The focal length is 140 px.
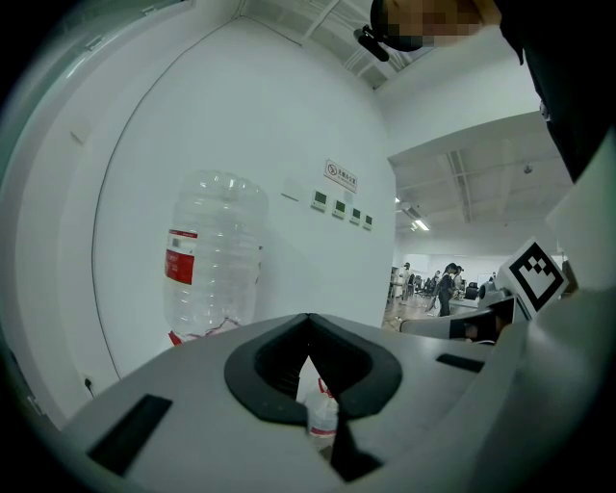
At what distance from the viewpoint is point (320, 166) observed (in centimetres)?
70.1

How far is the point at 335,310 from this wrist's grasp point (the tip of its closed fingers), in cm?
71.6

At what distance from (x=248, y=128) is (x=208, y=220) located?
1.741 ft

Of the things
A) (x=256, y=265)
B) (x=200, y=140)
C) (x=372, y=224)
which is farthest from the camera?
(x=372, y=224)

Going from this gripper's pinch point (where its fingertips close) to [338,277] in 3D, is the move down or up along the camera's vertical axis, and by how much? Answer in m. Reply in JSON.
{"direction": "down", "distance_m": 0.122}

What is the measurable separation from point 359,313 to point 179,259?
3.101 ft

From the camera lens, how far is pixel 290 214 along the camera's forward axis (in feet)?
2.011

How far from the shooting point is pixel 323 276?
705 mm

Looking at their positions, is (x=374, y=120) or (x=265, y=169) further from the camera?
(x=374, y=120)

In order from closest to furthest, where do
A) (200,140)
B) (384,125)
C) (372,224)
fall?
(200,140), (372,224), (384,125)

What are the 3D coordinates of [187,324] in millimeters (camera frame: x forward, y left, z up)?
(225, 248, -165)

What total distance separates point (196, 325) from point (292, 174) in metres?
0.638

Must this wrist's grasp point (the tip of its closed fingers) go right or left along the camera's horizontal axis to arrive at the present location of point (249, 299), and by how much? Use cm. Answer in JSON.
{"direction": "left", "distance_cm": 14.8}

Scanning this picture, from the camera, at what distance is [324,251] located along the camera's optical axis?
0.709 metres

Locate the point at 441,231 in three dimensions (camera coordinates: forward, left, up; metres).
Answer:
(4.225, -4.921, 0.499)

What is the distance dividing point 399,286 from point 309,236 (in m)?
5.280

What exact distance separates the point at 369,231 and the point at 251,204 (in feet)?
2.601

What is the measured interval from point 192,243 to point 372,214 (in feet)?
3.231

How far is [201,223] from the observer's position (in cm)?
23.5

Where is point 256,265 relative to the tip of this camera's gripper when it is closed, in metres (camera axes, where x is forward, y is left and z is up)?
(0.219, 0.128, 0.006)

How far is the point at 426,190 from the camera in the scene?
3193 millimetres

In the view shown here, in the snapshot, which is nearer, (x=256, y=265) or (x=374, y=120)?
(x=256, y=265)

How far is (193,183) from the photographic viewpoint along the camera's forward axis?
243 mm

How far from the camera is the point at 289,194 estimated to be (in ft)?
1.996

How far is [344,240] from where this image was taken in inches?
30.73

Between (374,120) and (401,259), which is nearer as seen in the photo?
(374,120)

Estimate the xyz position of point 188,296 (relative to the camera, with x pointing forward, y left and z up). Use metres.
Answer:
(0.222, 0.228, -0.097)
